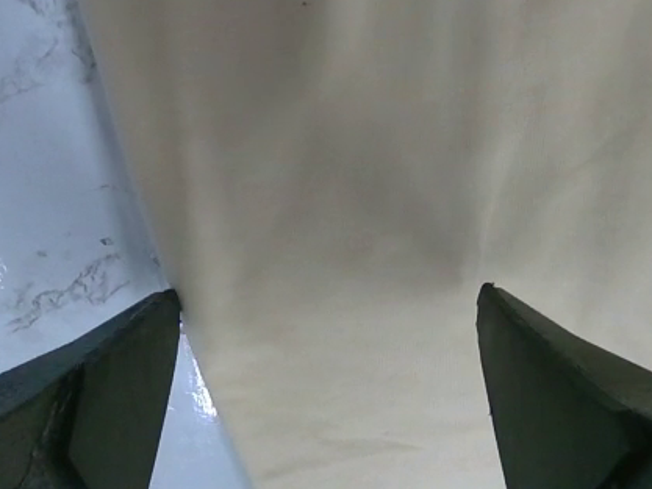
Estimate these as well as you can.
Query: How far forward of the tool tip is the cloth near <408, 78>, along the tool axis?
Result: About 2.4 centimeters
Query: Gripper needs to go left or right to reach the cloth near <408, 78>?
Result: Right
